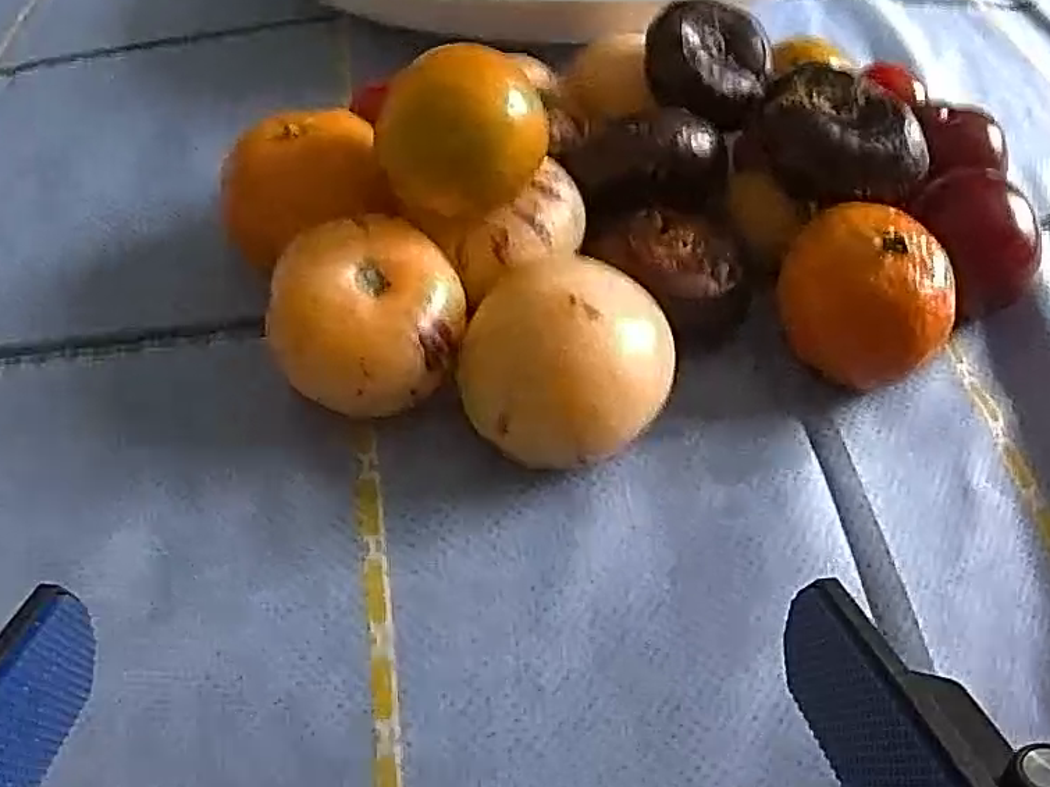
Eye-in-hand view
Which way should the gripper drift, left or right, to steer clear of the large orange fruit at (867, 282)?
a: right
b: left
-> b
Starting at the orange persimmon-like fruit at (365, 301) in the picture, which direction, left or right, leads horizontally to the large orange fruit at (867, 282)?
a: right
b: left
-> a
